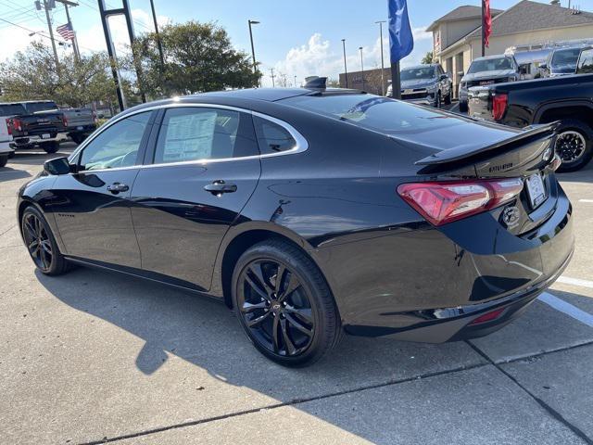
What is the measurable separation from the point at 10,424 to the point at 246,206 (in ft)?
5.68

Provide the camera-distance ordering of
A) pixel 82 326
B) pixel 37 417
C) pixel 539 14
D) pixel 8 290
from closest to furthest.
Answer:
1. pixel 37 417
2. pixel 82 326
3. pixel 8 290
4. pixel 539 14

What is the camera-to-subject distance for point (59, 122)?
1747cm

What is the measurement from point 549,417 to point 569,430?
106 millimetres

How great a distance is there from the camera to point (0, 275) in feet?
16.8

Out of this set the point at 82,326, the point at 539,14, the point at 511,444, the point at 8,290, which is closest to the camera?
the point at 511,444

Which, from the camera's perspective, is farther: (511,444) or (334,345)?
(334,345)

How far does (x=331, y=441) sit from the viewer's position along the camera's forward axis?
2.29 meters

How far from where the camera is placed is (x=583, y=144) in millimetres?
7070

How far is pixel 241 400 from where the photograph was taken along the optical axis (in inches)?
105

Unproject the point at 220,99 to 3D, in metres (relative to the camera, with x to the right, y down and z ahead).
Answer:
(-0.51, -0.81, 3.24)

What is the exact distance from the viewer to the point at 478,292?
88.4 inches

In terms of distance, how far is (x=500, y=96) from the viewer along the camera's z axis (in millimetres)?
7109

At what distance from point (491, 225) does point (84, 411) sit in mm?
2343

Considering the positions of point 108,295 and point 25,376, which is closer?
point 25,376

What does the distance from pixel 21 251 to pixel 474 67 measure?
16.1 m

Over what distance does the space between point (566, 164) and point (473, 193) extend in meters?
6.02

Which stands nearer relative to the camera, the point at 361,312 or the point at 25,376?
the point at 361,312

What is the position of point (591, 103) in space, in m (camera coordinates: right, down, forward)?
(4.04, -1.63, 6.71)

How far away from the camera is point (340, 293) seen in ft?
8.30

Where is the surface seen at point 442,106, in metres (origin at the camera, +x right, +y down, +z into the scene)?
(5.95, -4.74, 19.97)

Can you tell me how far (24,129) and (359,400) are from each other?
1756 cm

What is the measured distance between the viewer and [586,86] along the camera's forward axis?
6.73 metres
